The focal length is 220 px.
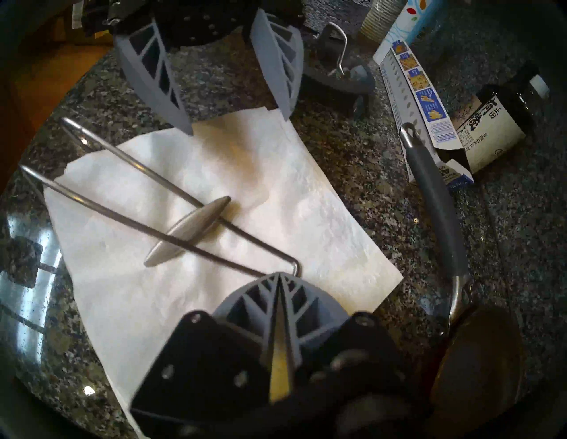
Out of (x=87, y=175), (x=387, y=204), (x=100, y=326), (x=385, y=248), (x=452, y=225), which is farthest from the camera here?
(x=387, y=204)

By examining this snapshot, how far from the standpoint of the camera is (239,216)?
0.427ft

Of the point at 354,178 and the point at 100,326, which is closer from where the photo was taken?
the point at 100,326

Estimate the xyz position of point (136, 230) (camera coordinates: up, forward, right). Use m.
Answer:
(-0.006, 0.107, -0.075)

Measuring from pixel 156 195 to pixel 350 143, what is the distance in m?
0.229

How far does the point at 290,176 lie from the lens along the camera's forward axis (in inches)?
5.94

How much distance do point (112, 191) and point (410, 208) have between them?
28.4 cm

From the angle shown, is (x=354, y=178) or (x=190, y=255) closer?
(x=190, y=255)

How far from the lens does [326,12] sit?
0.345 m

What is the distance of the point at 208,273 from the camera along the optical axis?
0.110 meters

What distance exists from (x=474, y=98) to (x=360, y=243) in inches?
13.91

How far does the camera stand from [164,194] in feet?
0.395

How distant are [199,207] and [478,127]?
0.351 m

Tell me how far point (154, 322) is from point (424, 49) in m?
0.783

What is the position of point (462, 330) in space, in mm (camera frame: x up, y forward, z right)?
(-94, 149, 152)

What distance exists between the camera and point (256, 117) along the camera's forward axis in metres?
0.164

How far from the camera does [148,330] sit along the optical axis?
0.293ft

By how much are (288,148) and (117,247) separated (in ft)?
0.416

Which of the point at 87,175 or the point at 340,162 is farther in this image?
the point at 340,162

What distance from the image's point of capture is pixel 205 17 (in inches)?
4.79

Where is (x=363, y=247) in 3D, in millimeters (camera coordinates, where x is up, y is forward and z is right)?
(-20, 143, 56)

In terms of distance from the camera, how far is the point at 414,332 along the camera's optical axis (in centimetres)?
18.0

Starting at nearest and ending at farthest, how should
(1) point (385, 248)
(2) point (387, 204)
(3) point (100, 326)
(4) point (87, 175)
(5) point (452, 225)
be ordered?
(3) point (100, 326) → (4) point (87, 175) → (5) point (452, 225) → (1) point (385, 248) → (2) point (387, 204)
